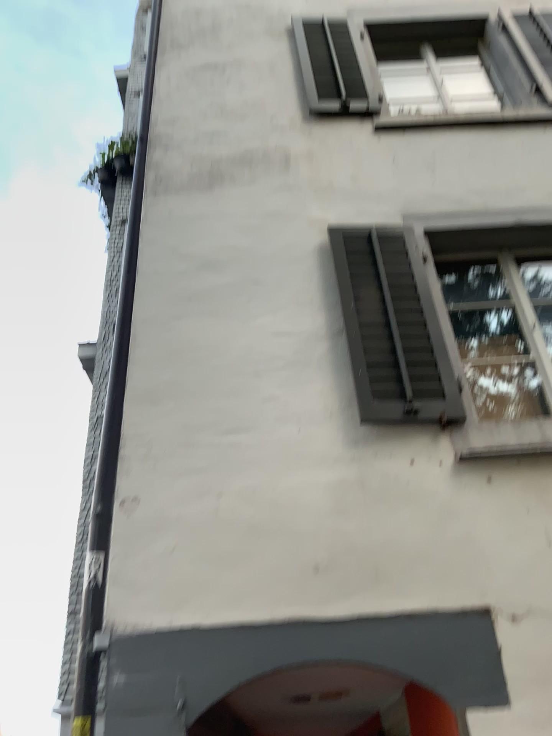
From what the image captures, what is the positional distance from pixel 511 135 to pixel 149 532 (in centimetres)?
367

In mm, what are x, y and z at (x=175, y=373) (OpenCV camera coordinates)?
(-555, 42, 3352)

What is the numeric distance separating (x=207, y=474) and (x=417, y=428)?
3.52 feet

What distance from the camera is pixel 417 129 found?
14.6ft

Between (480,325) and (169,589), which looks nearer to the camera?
(169,589)

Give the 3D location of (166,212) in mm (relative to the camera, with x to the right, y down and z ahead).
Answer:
(-721, -1002, 4016)

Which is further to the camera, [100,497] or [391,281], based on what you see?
[391,281]

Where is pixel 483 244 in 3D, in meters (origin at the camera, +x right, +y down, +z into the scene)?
(1.35, -0.80, 4.02)

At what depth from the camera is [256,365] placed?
3357mm

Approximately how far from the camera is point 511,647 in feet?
8.42

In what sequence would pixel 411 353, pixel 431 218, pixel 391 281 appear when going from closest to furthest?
pixel 411 353
pixel 391 281
pixel 431 218

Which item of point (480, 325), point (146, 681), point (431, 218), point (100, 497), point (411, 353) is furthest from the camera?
point (480, 325)

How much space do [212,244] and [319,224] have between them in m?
0.68

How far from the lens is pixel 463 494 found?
2.92m

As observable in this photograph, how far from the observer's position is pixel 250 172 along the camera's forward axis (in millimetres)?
4184

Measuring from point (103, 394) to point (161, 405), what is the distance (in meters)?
0.41

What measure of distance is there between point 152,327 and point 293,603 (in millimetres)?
1707

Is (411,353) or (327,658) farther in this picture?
(411,353)

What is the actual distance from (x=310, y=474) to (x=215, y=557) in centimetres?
59

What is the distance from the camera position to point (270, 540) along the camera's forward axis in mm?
2834

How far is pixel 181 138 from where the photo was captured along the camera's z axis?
14.6 ft

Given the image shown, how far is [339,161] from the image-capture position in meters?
4.24

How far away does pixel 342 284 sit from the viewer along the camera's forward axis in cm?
361
